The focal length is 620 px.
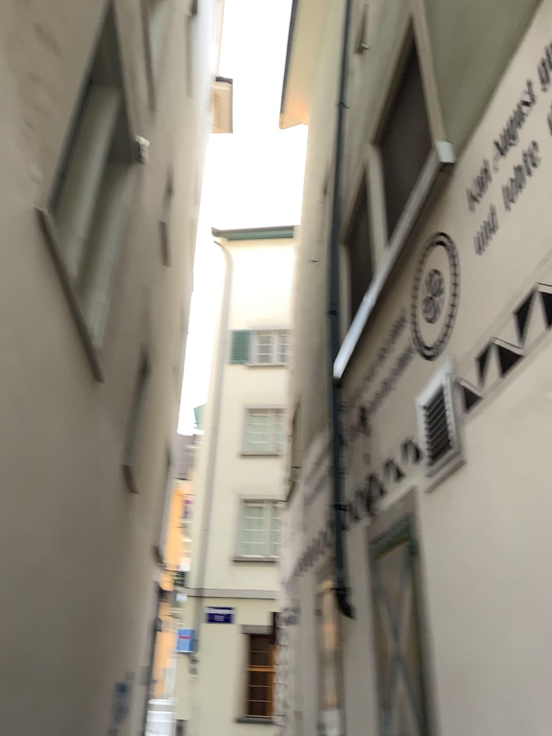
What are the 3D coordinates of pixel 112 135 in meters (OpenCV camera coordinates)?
(-1.28, -1.79, 4.80)

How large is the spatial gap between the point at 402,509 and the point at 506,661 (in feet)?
4.69

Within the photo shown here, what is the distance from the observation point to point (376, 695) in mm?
4023

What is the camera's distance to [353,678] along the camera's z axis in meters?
4.57

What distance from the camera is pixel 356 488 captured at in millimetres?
4930

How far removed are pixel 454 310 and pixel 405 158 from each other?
4.88 ft

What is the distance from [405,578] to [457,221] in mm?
2012

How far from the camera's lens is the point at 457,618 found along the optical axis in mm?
2754

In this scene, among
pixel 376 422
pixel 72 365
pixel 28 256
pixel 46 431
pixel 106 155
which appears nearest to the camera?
pixel 28 256

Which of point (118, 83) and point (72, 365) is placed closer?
point (72, 365)

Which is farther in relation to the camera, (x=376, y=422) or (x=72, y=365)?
(x=376, y=422)

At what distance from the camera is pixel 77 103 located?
4285 mm

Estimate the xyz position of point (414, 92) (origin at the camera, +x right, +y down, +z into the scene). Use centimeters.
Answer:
(88, -177, 399)

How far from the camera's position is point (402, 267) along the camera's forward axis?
12.6ft

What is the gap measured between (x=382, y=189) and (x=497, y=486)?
2840mm

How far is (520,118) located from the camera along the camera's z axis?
2.50 meters

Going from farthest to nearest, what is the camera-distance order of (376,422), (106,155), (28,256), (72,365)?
(106,155), (376,422), (72,365), (28,256)

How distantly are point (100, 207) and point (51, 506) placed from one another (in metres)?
2.40

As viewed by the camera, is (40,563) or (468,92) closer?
(468,92)

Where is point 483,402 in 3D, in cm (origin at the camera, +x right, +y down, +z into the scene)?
(88, 16, 264)

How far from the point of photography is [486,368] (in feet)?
8.65

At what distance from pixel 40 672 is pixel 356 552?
2.31 m

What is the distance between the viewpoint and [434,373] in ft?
10.5
